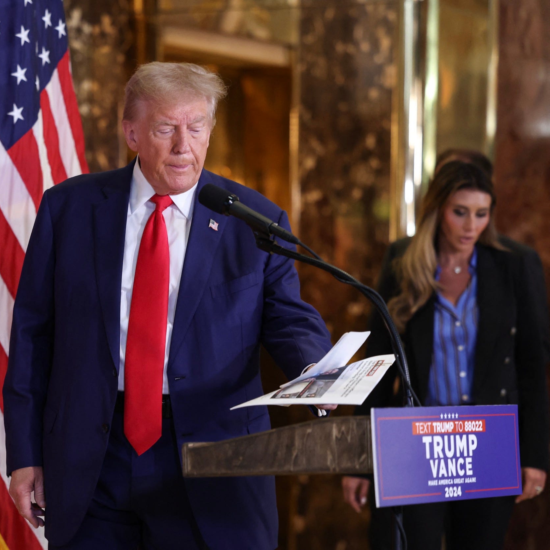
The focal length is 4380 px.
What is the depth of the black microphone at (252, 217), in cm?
809.4
